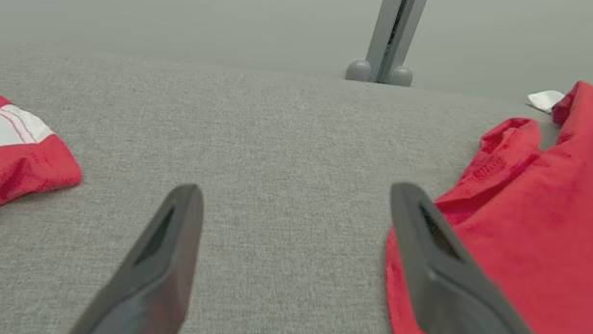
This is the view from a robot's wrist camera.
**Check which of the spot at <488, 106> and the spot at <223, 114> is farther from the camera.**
spot at <488, 106>

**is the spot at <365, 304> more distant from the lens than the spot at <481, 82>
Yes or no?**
no

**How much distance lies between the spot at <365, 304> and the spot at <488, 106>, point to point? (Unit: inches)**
11.3

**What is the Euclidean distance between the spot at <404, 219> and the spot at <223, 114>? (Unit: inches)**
10.1

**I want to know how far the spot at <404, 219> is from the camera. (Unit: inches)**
3.7

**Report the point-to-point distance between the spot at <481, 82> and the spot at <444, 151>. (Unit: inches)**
21.0

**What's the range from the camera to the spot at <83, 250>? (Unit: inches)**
8.6

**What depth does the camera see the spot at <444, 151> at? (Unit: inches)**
13.3

